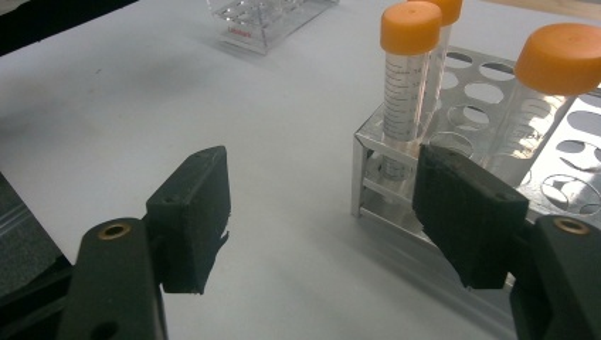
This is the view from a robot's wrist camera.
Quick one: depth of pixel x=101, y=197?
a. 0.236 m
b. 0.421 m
a. 0.236 m
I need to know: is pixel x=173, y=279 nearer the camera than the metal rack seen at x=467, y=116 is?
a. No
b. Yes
b. Yes
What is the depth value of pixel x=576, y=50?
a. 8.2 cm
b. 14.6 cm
a. 8.2 cm
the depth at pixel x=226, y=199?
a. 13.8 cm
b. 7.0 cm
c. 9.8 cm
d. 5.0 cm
c. 9.8 cm
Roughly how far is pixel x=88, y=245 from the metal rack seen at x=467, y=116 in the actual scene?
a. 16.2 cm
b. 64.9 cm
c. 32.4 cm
a. 16.2 cm
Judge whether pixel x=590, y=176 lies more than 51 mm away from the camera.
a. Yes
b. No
a. Yes
